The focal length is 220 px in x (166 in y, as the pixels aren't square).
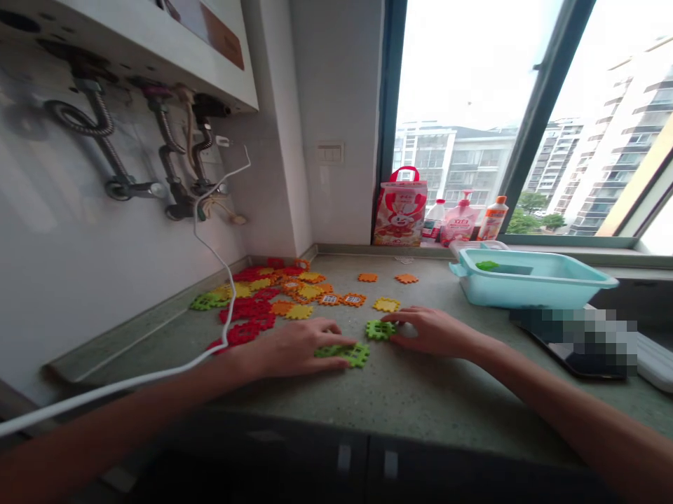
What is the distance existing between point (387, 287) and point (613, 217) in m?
1.021

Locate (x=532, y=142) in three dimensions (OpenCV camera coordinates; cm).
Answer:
(59.7, -43.8, 62.6)

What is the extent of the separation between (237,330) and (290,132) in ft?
2.049

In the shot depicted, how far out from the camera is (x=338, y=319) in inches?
17.46

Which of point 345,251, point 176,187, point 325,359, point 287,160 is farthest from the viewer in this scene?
point 345,251

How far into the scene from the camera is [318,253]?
2.724ft

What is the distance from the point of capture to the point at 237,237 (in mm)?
672

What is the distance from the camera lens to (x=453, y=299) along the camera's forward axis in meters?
0.508

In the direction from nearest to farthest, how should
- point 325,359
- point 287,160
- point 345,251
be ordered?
point 325,359
point 287,160
point 345,251

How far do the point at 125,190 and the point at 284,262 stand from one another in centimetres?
41.6

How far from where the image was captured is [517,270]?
0.533m

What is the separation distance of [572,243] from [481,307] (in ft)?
2.457

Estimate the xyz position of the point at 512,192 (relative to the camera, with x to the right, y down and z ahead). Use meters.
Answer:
(0.598, -0.265, 0.706)

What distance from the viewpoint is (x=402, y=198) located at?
2.175ft

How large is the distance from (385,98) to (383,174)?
0.911 feet

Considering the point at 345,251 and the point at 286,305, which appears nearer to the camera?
the point at 286,305

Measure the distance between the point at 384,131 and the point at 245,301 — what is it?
0.778 metres

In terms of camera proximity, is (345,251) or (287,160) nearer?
(287,160)

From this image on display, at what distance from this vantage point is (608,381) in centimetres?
30.2

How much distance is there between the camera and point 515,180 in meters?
0.689

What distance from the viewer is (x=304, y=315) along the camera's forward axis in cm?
46.2

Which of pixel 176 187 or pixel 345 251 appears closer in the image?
pixel 176 187

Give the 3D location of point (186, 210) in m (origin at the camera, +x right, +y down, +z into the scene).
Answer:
(-0.303, -0.112, 0.450)
